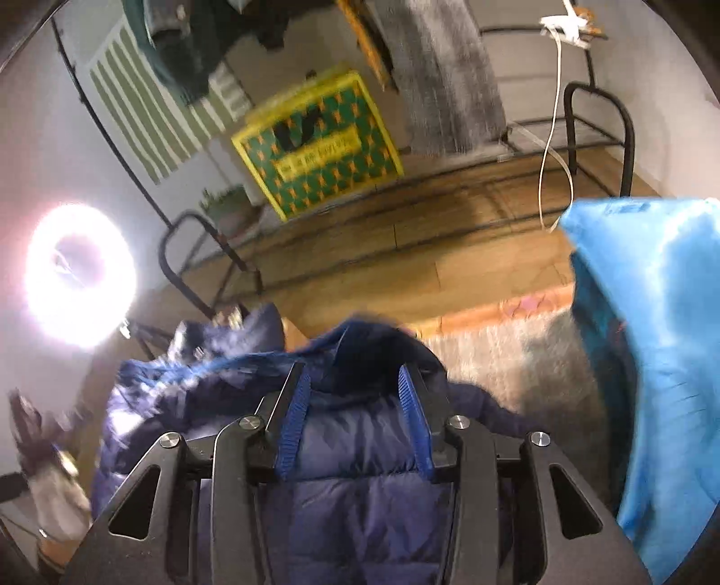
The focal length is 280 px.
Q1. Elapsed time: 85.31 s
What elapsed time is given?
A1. The elapsed time given is 85.31 s.

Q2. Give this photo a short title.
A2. Gripper Over a Puffer Jacket

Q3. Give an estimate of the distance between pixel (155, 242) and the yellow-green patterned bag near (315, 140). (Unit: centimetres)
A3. 123.8 cm

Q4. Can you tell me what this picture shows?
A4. A two-fingered gripper is held over a dark blue quilted jacket in a room with a lit ring light, a clothes rack with hanging clothes, and a bright blue item on the right.

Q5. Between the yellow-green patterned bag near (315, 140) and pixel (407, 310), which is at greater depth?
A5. pixel (407, 310)

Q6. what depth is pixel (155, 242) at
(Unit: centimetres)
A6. 122.4 cm

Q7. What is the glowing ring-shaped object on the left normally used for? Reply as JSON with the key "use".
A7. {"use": "providing light"}

